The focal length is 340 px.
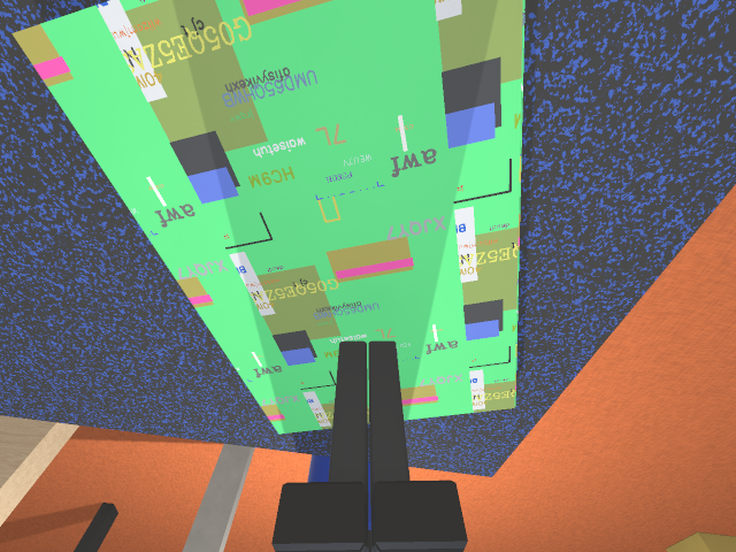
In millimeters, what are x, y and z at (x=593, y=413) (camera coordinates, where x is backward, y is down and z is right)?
(-1300, 529, 869)

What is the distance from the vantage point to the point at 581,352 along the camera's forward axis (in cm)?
19.9

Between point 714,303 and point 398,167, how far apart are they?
1.327 metres

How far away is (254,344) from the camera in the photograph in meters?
0.184

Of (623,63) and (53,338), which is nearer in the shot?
(623,63)

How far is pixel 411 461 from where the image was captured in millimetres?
273

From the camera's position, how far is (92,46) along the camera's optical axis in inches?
4.28

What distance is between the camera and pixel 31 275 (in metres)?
0.177

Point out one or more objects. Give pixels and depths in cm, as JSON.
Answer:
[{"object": "book", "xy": [317, 179], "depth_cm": 13.1}]

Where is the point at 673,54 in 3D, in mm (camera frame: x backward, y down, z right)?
(-117, -76, 105)

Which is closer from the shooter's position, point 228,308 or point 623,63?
point 623,63

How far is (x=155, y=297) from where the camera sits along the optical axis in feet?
0.601

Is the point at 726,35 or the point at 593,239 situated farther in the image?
the point at 593,239

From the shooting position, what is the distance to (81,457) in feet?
5.210

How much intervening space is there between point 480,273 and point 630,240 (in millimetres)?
73

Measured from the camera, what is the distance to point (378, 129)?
121mm

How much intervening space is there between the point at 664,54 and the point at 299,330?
18.4cm

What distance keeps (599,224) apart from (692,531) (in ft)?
9.288
